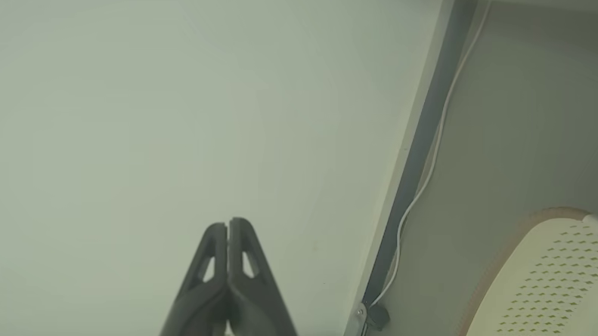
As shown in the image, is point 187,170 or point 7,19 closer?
point 7,19

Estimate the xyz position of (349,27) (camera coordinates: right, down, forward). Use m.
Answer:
(0.085, -0.252, 0.721)

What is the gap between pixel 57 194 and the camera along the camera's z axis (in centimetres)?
68.1

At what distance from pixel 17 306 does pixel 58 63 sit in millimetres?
604

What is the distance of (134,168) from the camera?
2.318 feet

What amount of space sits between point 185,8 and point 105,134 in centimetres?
27.0

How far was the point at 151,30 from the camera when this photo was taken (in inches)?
24.15

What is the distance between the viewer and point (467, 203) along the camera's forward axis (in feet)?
2.474

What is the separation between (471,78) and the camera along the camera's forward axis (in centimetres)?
75.0

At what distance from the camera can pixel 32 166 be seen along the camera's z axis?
2.108 feet

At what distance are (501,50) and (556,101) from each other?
0.140 metres

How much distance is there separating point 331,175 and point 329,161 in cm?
3.5

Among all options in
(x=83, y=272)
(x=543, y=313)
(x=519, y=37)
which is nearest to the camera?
(x=543, y=313)

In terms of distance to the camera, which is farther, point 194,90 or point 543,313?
point 194,90

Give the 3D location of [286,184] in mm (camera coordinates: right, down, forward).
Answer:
(-32, 36, 826)

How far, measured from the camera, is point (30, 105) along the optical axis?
599 mm

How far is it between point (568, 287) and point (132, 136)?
70.1cm

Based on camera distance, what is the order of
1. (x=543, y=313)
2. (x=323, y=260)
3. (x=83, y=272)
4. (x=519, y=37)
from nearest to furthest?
(x=543, y=313) < (x=519, y=37) < (x=83, y=272) < (x=323, y=260)

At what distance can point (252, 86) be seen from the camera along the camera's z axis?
27.97 inches

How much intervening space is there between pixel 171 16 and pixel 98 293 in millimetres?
645

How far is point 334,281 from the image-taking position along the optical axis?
3.273 ft

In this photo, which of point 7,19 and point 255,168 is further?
point 255,168

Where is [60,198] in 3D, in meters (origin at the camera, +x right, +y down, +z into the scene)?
(-0.487, 0.059, 0.685)
